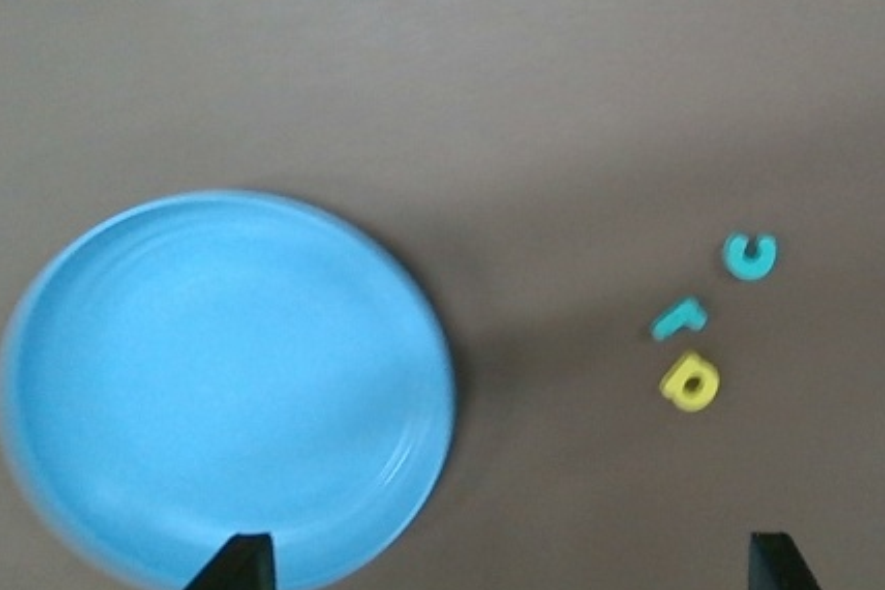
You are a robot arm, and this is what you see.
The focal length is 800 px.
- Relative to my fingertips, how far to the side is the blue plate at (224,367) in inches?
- Left 5.9 inches
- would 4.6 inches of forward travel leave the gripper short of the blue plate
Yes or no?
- Yes
